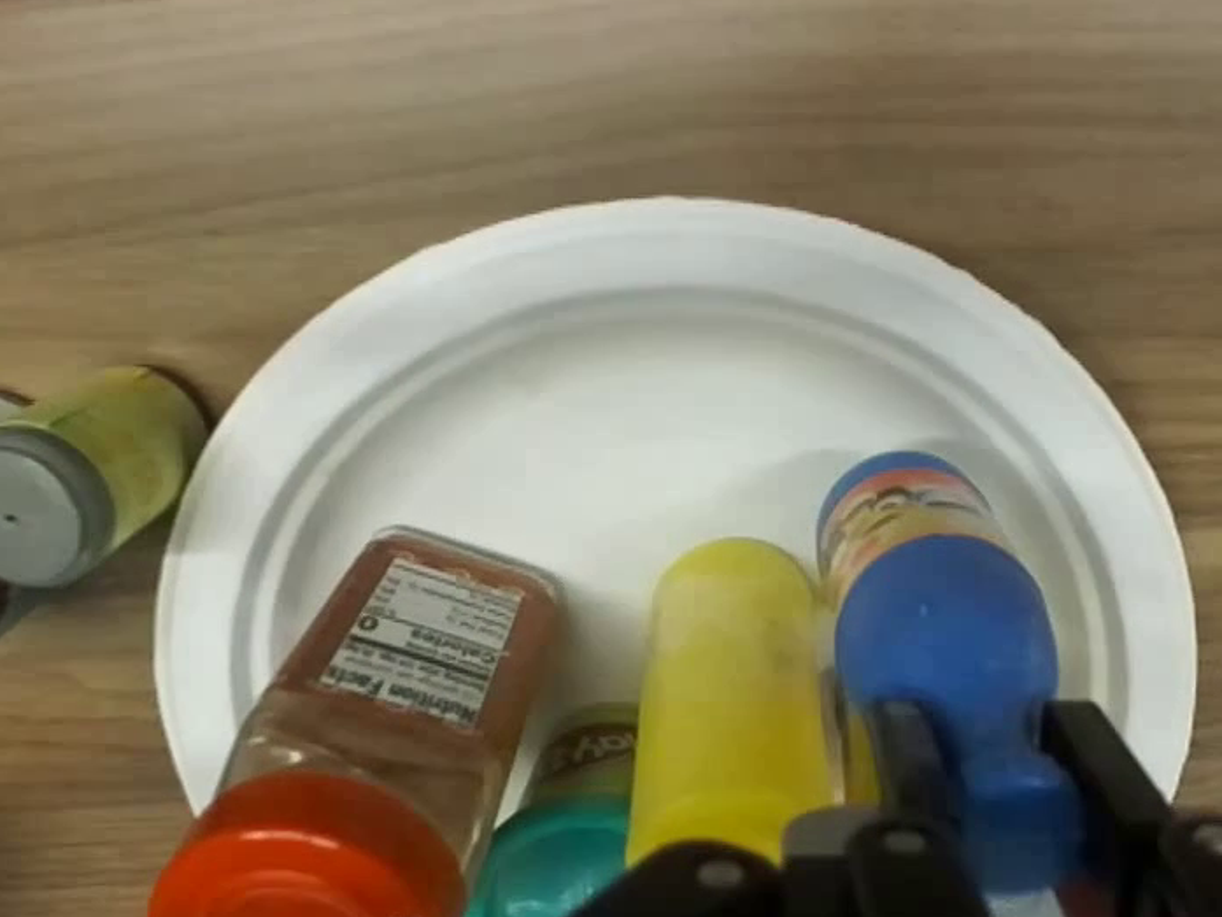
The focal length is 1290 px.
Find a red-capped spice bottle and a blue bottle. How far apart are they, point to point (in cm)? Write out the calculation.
Red-capped spice bottle: at (309, 895), depth ≈ 18.1 cm
Blue bottle: at (933, 591), depth ≈ 18.0 cm
Difference in the image plane ≈ 9.7 cm
Depth difference = 18.1 - 18.0 = 0.1 cm
Straight-line distance = √(difference in the image plane² + depth difference²) = √(9.7² + 0.1²) = 9.7 cm
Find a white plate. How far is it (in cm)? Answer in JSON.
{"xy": [589, 395], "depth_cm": 25.8}
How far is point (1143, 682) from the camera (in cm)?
27.0
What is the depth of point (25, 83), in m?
0.238
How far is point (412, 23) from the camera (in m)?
0.234
